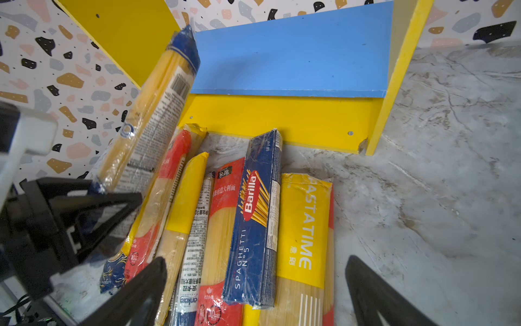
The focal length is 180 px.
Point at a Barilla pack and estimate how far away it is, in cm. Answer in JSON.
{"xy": [252, 260], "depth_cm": 23.6}
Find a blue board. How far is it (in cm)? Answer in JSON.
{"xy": [321, 53], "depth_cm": 29.3}
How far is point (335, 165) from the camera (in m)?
0.35
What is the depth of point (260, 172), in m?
0.31
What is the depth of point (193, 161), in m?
0.37
